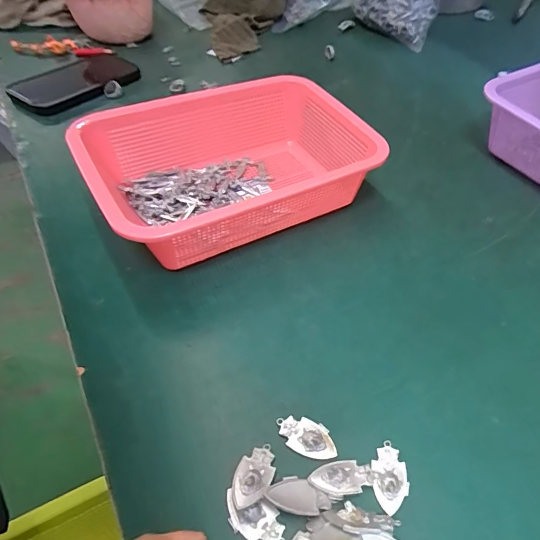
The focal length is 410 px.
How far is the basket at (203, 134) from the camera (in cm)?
42.3
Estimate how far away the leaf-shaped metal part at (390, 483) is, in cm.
27.9
